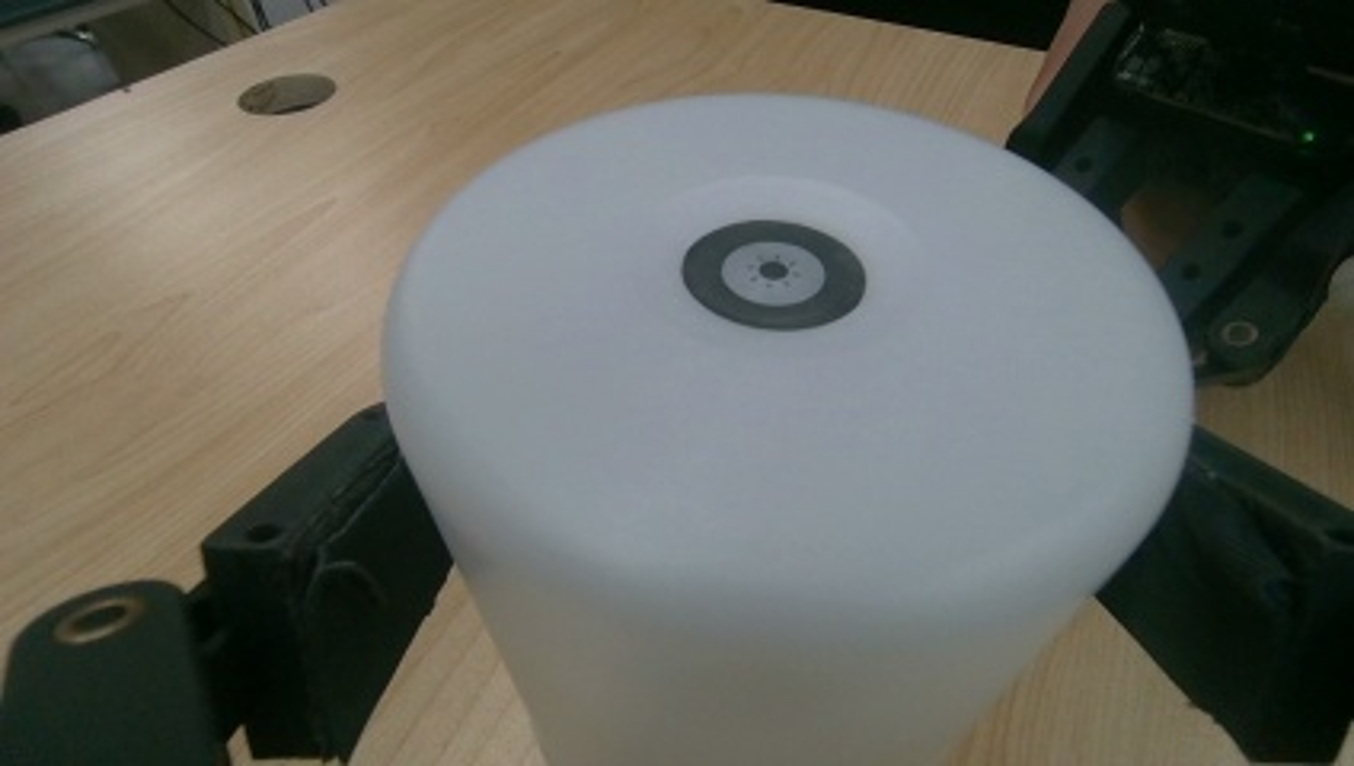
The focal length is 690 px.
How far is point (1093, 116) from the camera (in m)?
0.151
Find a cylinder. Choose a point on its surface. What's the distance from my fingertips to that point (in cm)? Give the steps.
Where the fingertips would meet: pixel (740, 423), depth ≈ 11.2 cm
Cylinder: pixel (783, 432), depth ≈ 5.1 cm
Forward = object depth - fingertip depth = 5.1 - 11.2 = -6.1 cm
Right of the fingertips ≈ -0.3 cm
Down from the fingertips ≈ -0.3 cm
Distance = sqrt(forward^2 + right^2 + down^2) = sqrt((-6.1)^2 + (-0.3)^2 + (-0.3)^2) = 6.1 cm
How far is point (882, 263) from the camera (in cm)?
6.4
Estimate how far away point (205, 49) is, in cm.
139.9
